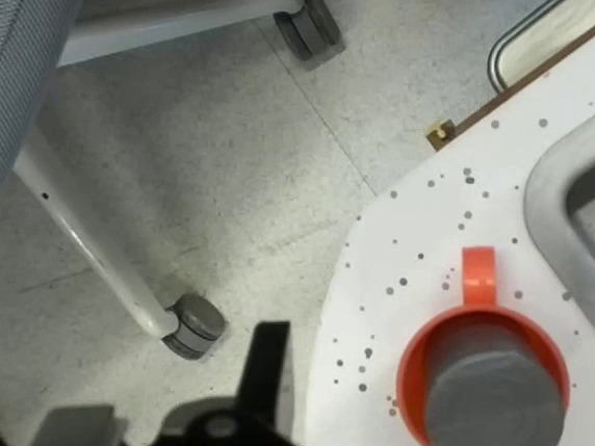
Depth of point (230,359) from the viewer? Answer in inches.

36.0 inches

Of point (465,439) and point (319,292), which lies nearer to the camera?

point (465,439)

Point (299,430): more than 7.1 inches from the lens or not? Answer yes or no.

yes

